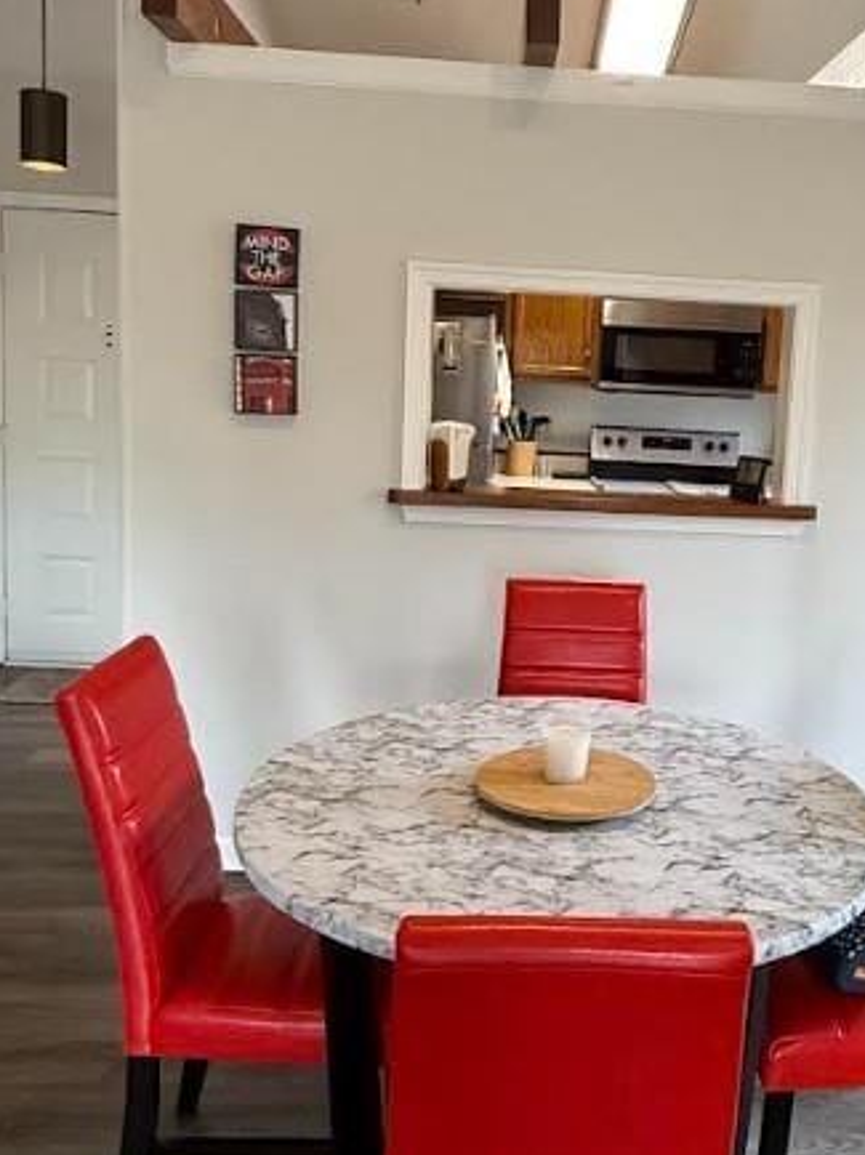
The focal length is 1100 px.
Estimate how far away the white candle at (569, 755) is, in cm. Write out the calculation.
Opposite edges: (566, 725), (566, 785)
Real span ≈ 10.0 cm
Span in pixels = 785 − 725 = 60 px
Distance from the camera = focal length × real span / span in pixels = 1100 × 10.0 / 60 = 183.3 cm
